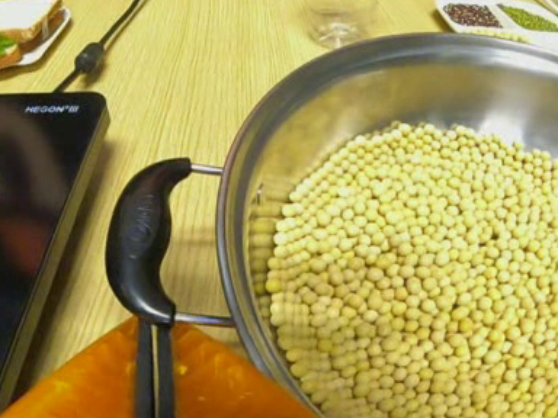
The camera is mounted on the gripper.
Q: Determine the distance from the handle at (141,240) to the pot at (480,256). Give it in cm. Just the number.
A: 17.7
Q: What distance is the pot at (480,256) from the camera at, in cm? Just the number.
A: 23.4
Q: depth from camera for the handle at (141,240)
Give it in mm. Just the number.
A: 149
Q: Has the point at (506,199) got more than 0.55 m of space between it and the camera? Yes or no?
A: no
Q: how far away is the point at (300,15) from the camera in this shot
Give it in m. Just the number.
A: 0.434
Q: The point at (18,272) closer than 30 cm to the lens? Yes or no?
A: yes
